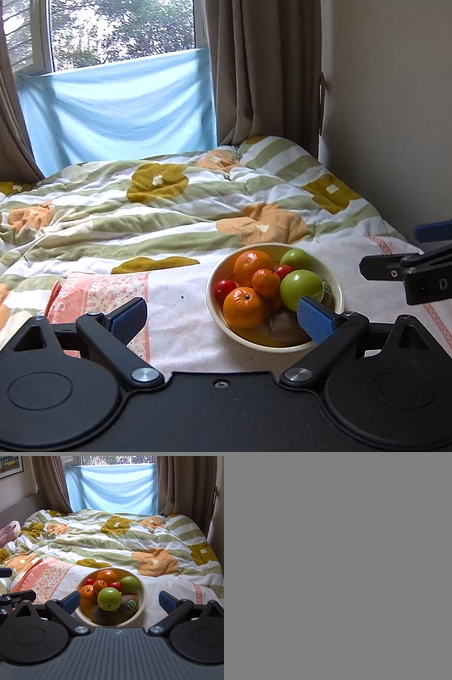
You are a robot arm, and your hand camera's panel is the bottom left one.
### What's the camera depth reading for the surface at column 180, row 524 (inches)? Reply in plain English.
The z-distance from the camera to the surface at column 180, row 524 is 36.2 in.

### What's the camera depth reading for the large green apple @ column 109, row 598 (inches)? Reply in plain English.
The z-distance from the camera to the large green apple @ column 109, row 598 is 10.6 in.

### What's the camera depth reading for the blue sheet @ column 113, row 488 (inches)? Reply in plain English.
The z-distance from the camera to the blue sheet @ column 113, row 488 is 51.6 in.

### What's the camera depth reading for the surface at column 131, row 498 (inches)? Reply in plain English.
The z-distance from the camera to the surface at column 131, row 498 is 52.4 in.

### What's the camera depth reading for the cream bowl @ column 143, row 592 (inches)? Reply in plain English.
The z-distance from the camera to the cream bowl @ column 143, row 592 is 13.0 in.

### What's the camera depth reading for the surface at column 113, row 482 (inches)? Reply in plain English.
The z-distance from the camera to the surface at column 113, row 482 is 49.6 in.

